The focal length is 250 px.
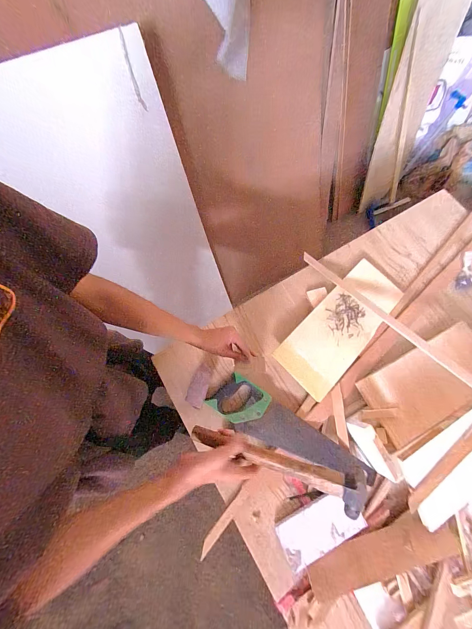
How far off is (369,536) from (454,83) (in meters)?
1.921

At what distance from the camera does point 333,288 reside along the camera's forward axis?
74.3 centimetres

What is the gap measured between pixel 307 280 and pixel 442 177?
147.8cm

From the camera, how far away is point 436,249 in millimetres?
806

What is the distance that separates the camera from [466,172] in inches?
60.71

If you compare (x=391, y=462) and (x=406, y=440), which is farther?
(x=406, y=440)

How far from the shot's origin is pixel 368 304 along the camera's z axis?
732 mm

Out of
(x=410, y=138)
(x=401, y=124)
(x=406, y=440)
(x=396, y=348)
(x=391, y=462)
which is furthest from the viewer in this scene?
(x=410, y=138)

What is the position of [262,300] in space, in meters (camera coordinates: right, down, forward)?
(0.083, -0.044, 0.758)

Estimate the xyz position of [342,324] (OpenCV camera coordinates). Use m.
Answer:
(0.306, 0.028, 0.717)

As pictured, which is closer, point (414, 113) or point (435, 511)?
point (435, 511)

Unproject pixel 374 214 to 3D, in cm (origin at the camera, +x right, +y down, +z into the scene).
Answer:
(92.3, -66.7, 163.1)

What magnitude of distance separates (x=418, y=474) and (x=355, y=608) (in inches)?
13.32

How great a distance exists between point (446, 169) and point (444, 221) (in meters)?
0.986

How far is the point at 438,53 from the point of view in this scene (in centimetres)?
110.9

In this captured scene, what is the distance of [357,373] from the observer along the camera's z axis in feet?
2.320

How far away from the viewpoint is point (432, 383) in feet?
2.031

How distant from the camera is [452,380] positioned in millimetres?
595

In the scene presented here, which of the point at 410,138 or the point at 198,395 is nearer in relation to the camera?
the point at 198,395

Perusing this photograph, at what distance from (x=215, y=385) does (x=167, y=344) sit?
182 mm

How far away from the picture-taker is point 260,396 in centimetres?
66.7

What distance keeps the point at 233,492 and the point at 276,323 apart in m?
0.438

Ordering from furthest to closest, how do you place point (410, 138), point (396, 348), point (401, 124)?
1. point (410, 138)
2. point (401, 124)
3. point (396, 348)
